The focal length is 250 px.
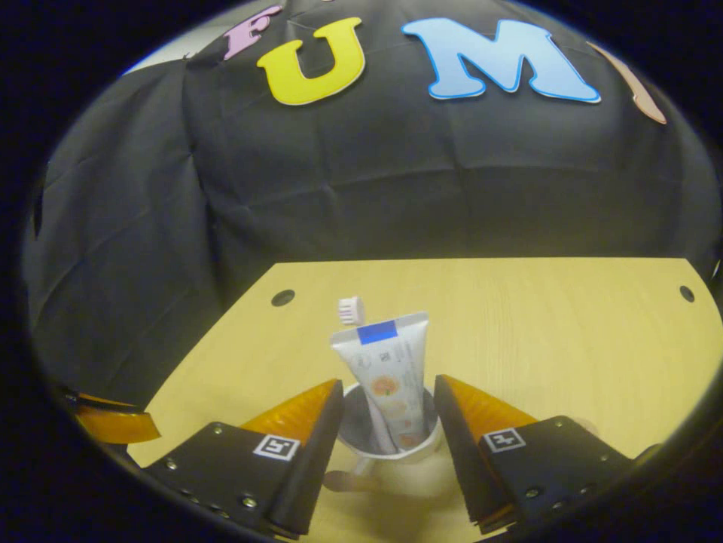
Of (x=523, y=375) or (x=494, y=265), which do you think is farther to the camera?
(x=494, y=265)

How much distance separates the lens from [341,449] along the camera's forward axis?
19.1 centimetres

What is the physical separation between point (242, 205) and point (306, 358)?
512mm

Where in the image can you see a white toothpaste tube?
(387, 363)

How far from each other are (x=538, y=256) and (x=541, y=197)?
0.498ft

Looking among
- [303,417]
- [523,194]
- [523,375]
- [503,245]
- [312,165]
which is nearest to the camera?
[303,417]

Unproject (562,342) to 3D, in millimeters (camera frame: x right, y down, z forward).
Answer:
(264, 106, 226)

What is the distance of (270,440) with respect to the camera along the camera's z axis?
2.63 inches

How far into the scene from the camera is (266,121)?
484 mm

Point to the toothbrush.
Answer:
(351,309)

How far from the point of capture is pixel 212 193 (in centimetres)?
60.0

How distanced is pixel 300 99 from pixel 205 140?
1.077 feet

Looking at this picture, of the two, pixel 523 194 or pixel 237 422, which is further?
pixel 523 194

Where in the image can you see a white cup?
[424, 447]

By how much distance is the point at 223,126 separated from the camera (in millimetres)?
483

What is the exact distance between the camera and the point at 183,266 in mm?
662

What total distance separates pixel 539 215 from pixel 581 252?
144 millimetres

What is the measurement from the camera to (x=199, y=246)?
0.64m

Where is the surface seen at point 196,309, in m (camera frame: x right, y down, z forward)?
(-0.564, 0.140, 0.678)

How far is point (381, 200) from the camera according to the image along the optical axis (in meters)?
0.53
